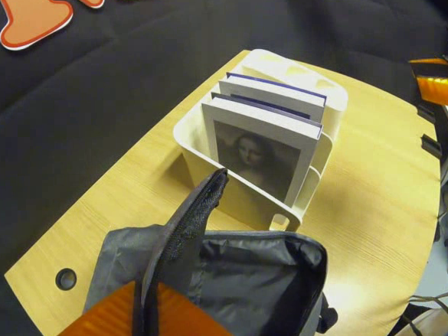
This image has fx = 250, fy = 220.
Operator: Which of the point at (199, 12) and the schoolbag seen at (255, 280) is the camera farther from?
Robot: The point at (199, 12).
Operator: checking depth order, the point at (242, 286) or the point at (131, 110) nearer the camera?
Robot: The point at (242, 286).
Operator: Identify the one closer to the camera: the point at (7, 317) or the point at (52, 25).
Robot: The point at (52, 25).
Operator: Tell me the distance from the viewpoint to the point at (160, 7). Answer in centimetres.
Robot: 40.3 centimetres.
